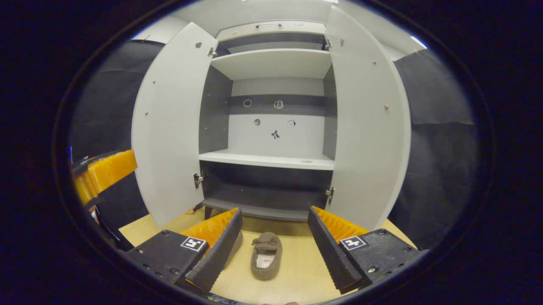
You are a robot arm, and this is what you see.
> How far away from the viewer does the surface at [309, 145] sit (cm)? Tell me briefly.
The range from the camera to the surface at [309, 145] is 64.2 cm.
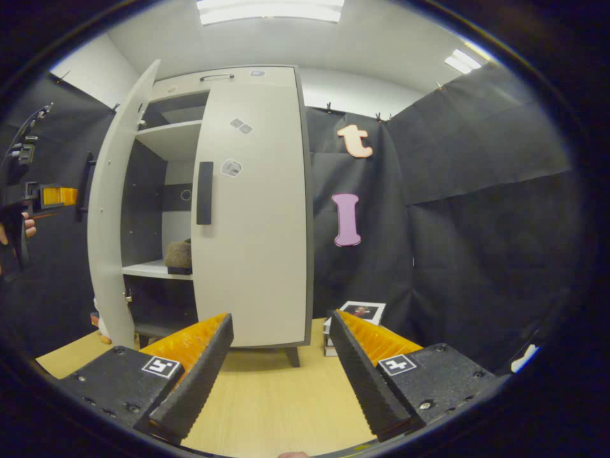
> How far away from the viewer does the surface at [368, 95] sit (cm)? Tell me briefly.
The range from the camera to the surface at [368, 95] is 125.0 cm.
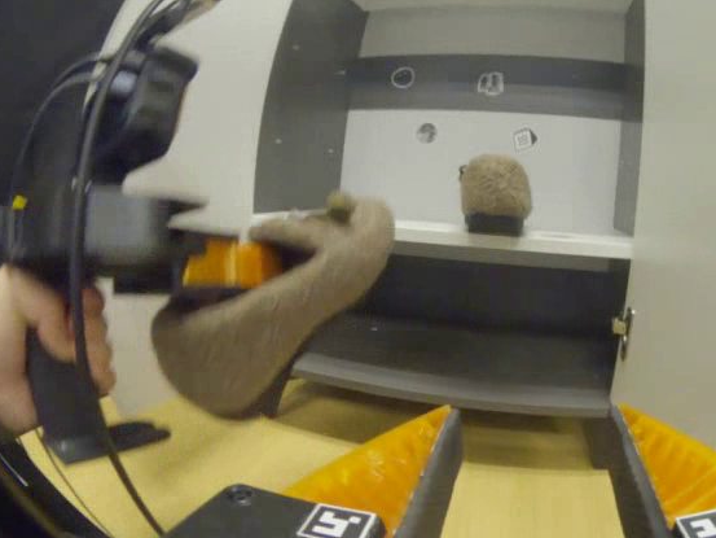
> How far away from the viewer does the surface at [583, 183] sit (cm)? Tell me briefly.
The range from the camera to the surface at [583, 183] is 58.0 cm.
